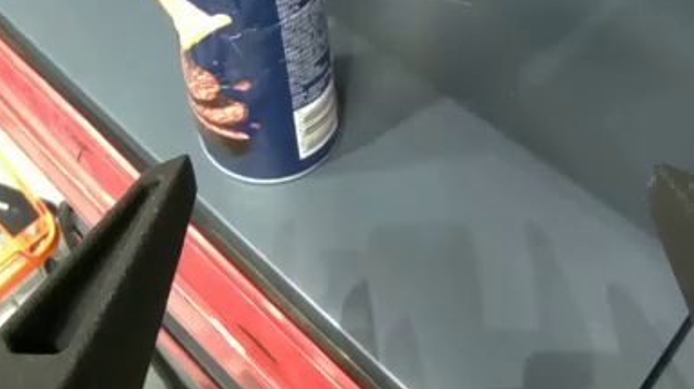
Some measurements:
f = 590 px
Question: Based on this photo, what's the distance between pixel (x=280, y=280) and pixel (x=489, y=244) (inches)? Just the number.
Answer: 3.5

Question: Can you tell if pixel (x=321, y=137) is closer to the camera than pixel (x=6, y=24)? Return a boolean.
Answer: true

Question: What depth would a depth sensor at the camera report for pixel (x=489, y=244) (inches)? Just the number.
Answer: 9.8

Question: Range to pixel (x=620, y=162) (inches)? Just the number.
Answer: 10.6

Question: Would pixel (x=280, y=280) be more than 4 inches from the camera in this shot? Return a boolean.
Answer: true

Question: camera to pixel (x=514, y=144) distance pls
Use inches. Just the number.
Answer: 10.8

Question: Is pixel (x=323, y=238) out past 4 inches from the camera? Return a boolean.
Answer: true

